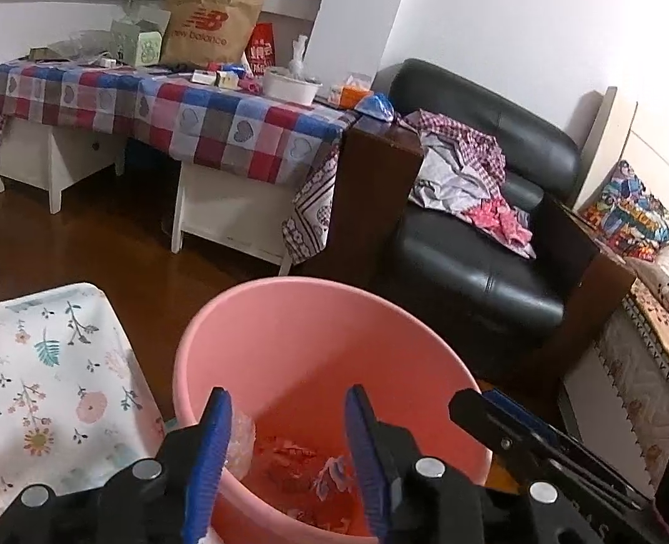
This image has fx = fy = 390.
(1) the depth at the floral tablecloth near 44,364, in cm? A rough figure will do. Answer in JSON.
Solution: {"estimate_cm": 20}
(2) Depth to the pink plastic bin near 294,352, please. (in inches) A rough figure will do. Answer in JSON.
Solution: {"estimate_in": 14}
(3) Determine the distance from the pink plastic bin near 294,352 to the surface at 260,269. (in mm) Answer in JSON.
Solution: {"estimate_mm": 879}
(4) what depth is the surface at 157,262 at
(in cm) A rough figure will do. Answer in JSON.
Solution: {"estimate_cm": 107}
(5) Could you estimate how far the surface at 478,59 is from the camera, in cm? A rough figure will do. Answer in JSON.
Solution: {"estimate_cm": 128}
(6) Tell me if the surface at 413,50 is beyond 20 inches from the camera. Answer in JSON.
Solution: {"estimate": true}
